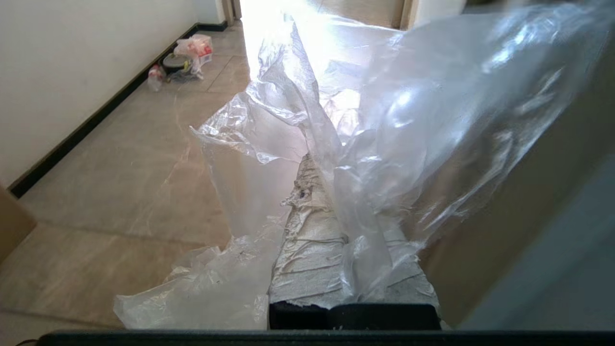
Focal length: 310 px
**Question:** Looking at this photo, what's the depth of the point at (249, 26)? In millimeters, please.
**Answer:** 2096 millimeters

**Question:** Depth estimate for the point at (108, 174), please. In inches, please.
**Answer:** 43 inches

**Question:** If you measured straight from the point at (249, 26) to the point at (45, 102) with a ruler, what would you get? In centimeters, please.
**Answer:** 137 centimeters

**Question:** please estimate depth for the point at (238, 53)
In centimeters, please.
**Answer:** 179 centimeters

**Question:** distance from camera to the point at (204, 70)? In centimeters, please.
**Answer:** 164 centimeters

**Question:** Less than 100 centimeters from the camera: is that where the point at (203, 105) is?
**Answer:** No

